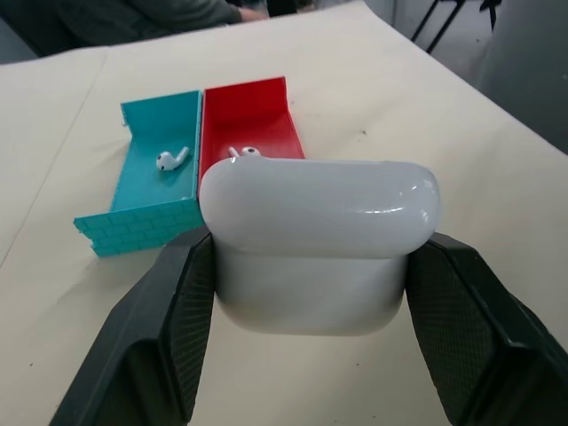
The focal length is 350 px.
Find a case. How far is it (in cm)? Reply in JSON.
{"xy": [319, 204], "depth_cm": 7.6}
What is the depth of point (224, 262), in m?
0.088
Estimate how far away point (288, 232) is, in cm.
7.7
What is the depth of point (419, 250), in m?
0.087
